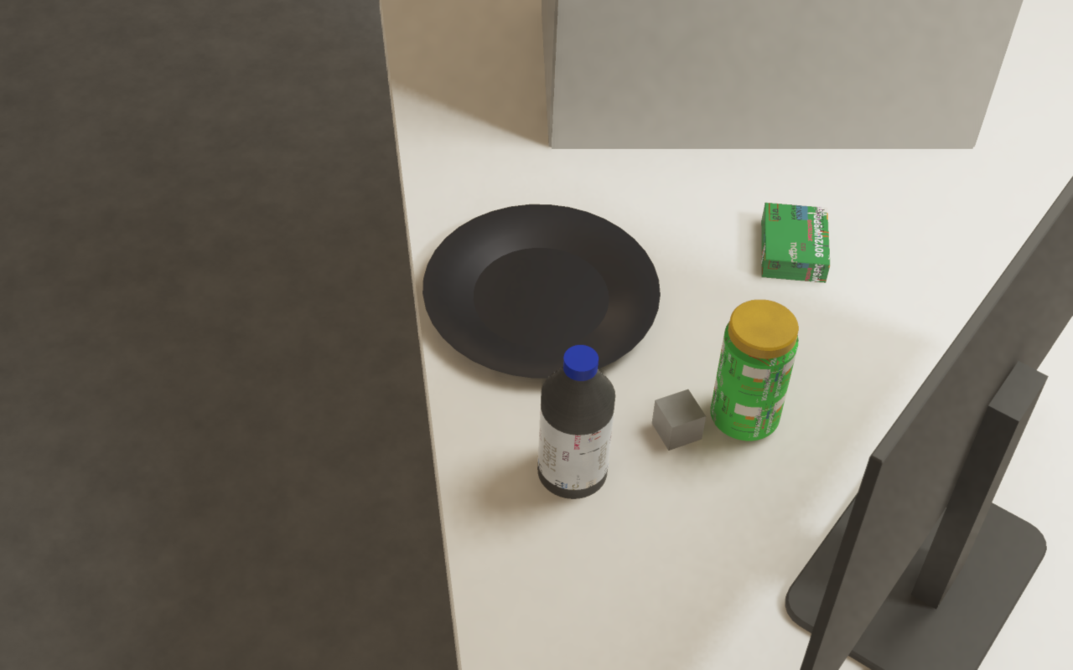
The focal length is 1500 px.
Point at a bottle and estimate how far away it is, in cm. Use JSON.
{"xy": [575, 426], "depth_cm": 131.6}
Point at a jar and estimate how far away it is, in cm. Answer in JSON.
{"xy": [754, 369], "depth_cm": 136.3}
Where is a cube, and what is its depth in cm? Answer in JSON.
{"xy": [678, 420], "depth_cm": 141.8}
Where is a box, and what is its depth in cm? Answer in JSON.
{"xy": [795, 242], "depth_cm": 158.8}
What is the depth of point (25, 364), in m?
2.376
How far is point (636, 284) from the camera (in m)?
1.563
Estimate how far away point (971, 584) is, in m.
1.338
